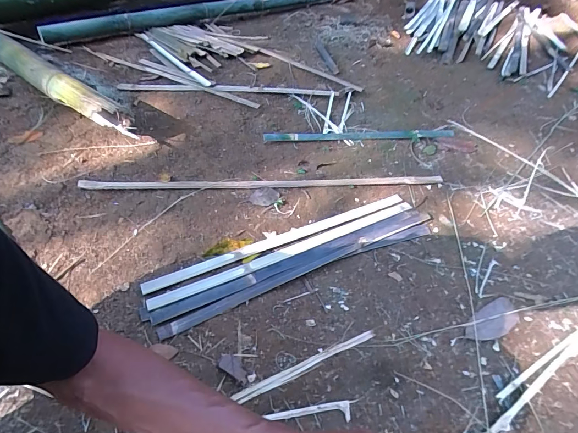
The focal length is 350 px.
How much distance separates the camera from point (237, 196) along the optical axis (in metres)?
0.970

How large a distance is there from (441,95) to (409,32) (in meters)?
0.613

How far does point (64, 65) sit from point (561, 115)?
1972 mm

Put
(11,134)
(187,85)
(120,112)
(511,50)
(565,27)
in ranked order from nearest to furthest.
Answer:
(120,112) < (11,134) < (187,85) < (511,50) < (565,27)

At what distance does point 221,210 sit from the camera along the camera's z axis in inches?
36.76

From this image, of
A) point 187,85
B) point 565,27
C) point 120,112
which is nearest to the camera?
point 120,112

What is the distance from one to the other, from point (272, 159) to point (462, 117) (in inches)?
29.42

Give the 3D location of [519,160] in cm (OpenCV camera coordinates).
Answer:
(73.3, -18.1, 117.0)

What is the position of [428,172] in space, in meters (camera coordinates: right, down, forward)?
(0.428, -0.138, 1.120)

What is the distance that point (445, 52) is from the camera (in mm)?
1668

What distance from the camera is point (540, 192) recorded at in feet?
3.568

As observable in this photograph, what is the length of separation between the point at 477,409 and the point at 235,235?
59.1cm

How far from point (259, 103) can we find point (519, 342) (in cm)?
103.5

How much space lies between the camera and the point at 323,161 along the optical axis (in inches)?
43.40

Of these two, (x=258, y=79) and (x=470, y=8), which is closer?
(x=258, y=79)

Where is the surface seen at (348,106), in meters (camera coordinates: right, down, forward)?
(0.215, -0.403, 1.285)

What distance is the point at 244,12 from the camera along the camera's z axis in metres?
1.818

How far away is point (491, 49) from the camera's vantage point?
1709 mm

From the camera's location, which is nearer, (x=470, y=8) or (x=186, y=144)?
(x=186, y=144)

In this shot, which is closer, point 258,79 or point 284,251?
point 284,251

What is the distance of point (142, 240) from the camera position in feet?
2.734

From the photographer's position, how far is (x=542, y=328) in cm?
78.5

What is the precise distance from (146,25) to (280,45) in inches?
25.35
